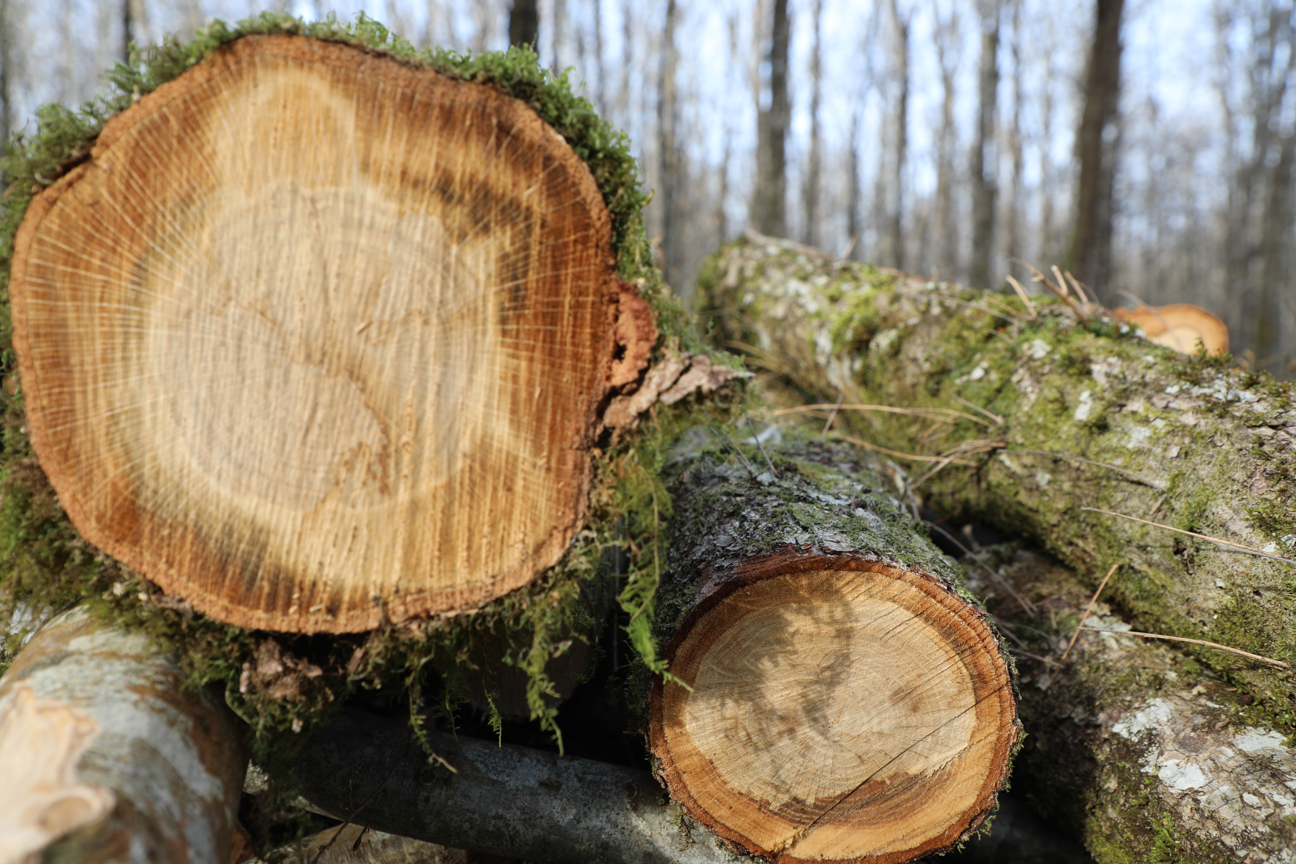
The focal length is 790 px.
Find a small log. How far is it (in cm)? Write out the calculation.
Pixel: (326, 336)
Edges: (9, 294), (668, 382)
Size in pixels = sqrt((668 - 9)**2 + (382 - 294)**2) = 665 px
Actual size ~ 29.0 cm
Depth = focal length * actual size / size in pixels = 790 * 29.0 / 665 = 34.5 cm
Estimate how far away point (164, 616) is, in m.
0.364
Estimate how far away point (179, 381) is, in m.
0.345
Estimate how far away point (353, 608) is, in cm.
35.6
